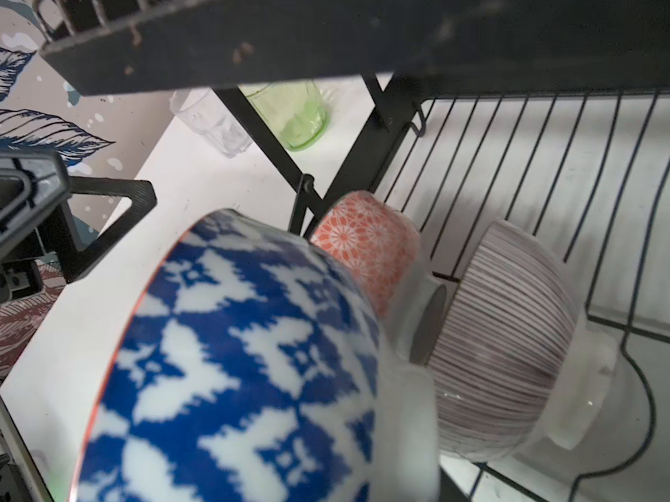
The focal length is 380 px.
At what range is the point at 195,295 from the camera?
69mm

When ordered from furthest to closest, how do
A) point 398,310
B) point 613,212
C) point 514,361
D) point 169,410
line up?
point 613,212 > point 398,310 > point 514,361 > point 169,410

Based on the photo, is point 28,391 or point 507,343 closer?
point 507,343

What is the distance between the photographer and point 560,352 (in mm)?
158

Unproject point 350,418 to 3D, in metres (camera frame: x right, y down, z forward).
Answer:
(0.002, 0.029, 0.071)

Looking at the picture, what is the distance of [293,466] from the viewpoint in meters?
0.062

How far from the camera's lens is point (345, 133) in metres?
0.416

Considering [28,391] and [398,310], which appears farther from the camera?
[28,391]

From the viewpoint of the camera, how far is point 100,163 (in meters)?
0.619

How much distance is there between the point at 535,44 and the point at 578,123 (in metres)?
0.289

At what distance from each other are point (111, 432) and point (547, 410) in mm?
156

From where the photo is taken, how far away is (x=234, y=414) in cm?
6.0

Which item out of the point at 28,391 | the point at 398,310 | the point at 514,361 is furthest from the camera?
the point at 28,391

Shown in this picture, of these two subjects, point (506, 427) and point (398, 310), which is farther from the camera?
point (398, 310)

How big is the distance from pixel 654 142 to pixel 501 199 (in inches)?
3.35

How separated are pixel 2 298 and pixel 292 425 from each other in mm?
191

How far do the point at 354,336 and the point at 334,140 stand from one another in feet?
1.191

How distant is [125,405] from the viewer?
57mm

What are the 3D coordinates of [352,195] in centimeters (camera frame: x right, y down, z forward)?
(0.8, -2.9, 21.9)

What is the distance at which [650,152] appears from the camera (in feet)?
0.867

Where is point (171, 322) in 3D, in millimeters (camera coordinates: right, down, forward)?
(-29, 12, 65)

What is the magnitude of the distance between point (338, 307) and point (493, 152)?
27.4 centimetres

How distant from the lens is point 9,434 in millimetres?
427
